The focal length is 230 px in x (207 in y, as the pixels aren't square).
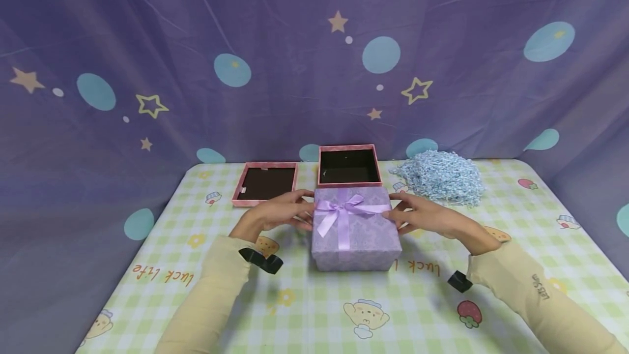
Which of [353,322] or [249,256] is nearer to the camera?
[249,256]

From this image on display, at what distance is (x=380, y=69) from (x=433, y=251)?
1.437 ft

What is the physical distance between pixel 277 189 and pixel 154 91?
390 millimetres

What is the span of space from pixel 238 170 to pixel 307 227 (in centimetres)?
35.5

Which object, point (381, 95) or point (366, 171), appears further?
point (366, 171)

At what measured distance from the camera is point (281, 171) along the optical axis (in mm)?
701

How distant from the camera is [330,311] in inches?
16.88

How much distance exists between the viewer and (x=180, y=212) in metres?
0.61

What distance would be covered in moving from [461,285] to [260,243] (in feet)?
1.29

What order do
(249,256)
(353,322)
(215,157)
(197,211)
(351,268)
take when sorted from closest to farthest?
(249,256), (353,322), (351,268), (197,211), (215,157)

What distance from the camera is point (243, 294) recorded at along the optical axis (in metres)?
0.46

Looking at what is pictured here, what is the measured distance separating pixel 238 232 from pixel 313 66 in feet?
1.26

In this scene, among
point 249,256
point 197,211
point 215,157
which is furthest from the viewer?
point 215,157

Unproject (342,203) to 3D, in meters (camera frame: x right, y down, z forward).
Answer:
(0.041, 0.055, 0.448)

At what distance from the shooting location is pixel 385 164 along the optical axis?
0.68 metres

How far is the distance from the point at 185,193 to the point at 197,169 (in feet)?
0.33

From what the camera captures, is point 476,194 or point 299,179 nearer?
point 476,194

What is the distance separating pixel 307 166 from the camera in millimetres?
712

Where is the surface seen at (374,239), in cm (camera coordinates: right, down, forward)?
(9.0, 11.7, 39.6)

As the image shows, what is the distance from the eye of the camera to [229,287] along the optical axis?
0.33m

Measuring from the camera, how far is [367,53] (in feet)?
1.50

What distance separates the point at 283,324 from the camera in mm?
420

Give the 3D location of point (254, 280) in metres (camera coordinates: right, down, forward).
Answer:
(-0.135, 0.232, 0.473)
